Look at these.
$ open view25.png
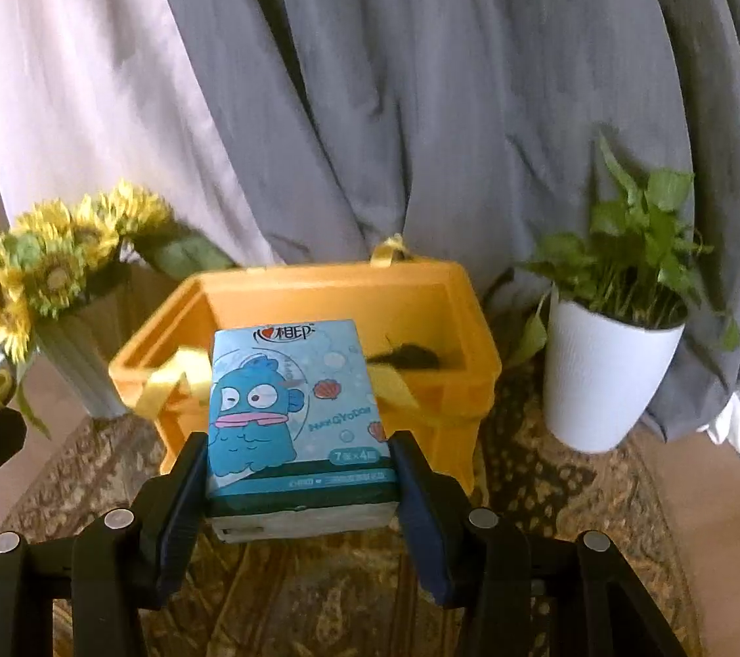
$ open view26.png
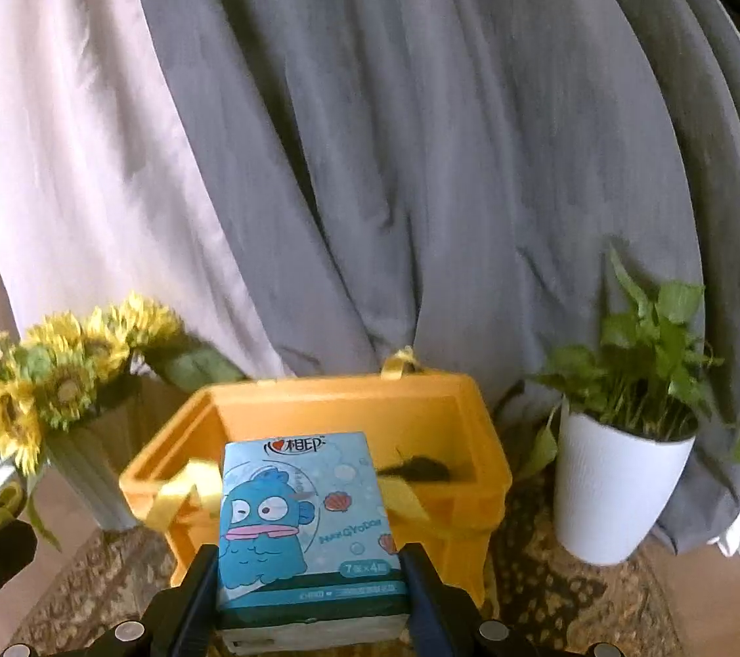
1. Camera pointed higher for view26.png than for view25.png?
yes
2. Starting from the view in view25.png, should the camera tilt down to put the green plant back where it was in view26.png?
no
